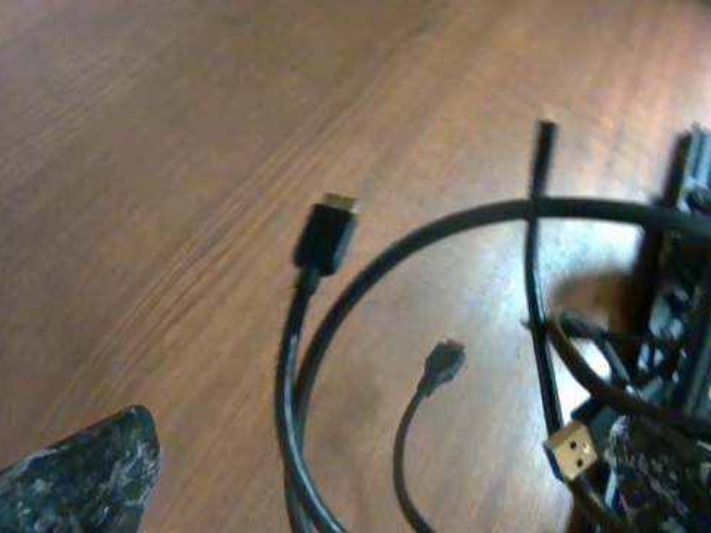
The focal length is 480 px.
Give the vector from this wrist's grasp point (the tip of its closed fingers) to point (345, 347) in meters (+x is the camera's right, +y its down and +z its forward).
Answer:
(-0.014, 0.027, 0.272)

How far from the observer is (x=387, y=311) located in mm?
384

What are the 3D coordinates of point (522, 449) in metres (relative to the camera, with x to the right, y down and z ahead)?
(0.127, 0.140, 0.357)

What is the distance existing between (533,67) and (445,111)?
145 mm

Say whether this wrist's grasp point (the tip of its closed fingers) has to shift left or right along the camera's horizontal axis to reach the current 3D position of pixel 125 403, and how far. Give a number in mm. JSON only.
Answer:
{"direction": "left", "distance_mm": 158}

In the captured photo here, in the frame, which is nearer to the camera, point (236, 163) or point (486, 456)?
point (486, 456)

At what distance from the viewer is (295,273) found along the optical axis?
385 millimetres

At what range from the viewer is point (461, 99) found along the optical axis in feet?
1.62

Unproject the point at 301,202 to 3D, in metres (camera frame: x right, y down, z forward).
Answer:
(-0.045, -0.054, 0.412)

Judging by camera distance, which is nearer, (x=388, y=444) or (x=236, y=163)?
(x=388, y=444)

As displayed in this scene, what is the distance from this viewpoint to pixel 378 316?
0.38 meters

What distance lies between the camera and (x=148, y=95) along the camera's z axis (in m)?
0.43

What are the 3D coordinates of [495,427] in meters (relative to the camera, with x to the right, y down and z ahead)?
(0.107, 0.123, 0.360)

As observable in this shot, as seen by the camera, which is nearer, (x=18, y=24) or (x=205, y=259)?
(x=205, y=259)

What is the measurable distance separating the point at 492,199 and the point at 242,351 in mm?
262

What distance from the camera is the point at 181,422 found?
0.33 m

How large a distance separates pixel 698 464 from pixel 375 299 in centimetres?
31.9

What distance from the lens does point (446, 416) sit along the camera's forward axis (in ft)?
1.17

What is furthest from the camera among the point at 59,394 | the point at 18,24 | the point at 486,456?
the point at 18,24

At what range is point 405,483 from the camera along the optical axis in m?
0.33

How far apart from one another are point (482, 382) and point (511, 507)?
0.297 feet

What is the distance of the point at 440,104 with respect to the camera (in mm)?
485

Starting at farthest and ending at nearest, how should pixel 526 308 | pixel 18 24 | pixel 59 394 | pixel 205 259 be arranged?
pixel 18 24, pixel 526 308, pixel 205 259, pixel 59 394

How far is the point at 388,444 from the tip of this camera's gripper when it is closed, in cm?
26.6

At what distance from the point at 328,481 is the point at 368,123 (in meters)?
0.31

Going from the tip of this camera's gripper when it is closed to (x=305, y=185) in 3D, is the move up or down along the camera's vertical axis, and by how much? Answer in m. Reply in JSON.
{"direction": "up", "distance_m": 0.103}

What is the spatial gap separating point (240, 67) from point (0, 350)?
0.986ft
